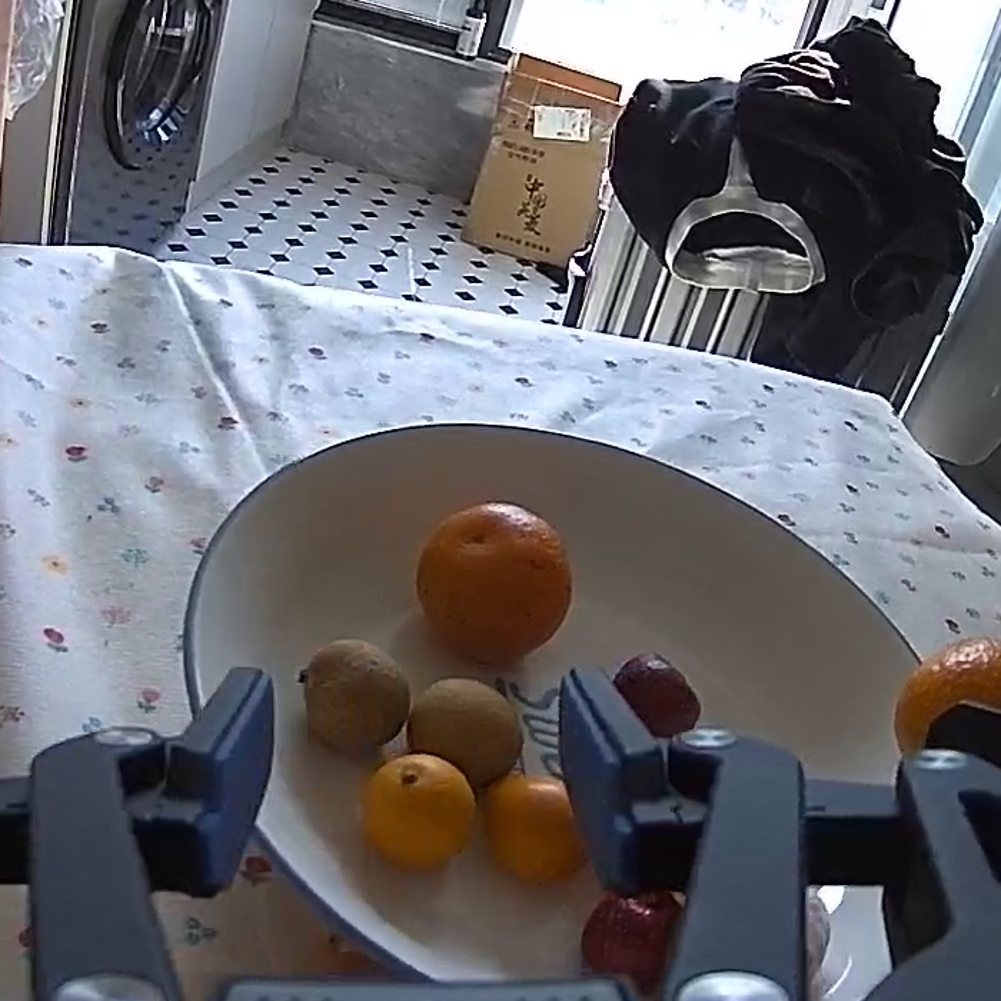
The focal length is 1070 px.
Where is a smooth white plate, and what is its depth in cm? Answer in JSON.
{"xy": [682, 572], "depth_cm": 32.1}
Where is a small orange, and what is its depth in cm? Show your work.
Pixel: (491, 572)
Endpoints: (494, 504), (494, 664)
Size in the image = 664 − 504 = 160 px
Physical size ≈ 4.3 cm
Depth = focal length × physical size ÷ size in the image = 1070 × 4.3 ÷ 160 = 28.8 cm
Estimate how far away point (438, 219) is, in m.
2.574
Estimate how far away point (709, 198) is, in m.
1.151
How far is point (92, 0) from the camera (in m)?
1.455
